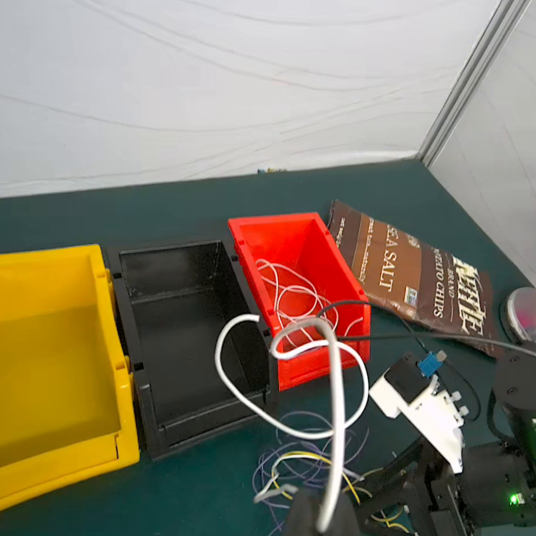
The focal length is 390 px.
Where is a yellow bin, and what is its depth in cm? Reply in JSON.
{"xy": [27, 404], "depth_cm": 33.5}
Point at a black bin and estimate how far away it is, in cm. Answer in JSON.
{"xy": [182, 291], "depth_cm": 44.6}
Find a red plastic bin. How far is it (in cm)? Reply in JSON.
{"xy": [290, 240], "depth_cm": 49.4}
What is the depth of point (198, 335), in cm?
42.6
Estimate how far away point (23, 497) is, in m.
0.278
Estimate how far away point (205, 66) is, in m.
0.490
